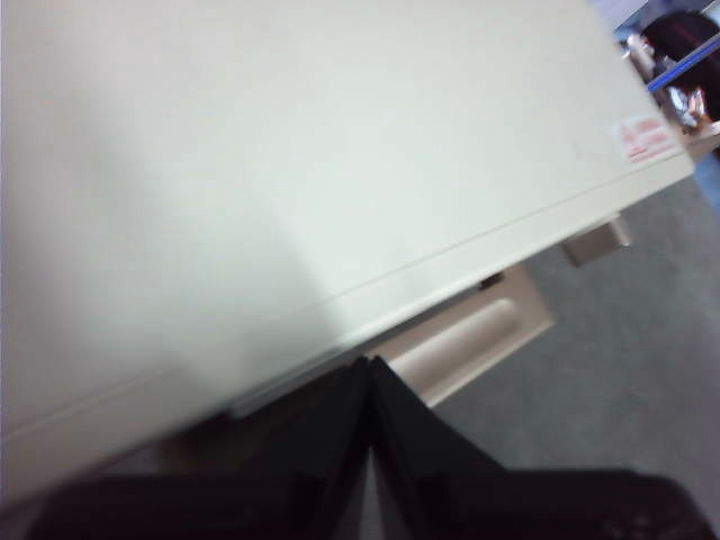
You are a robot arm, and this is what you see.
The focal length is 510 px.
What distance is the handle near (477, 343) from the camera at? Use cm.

around 17.0 centimetres

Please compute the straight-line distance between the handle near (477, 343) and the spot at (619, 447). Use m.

around 0.377 metres

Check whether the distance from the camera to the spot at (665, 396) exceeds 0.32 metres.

yes

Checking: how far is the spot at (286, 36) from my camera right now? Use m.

around 0.157 metres

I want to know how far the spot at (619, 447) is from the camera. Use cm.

around 46.6 centimetres

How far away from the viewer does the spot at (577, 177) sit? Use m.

around 0.201 metres

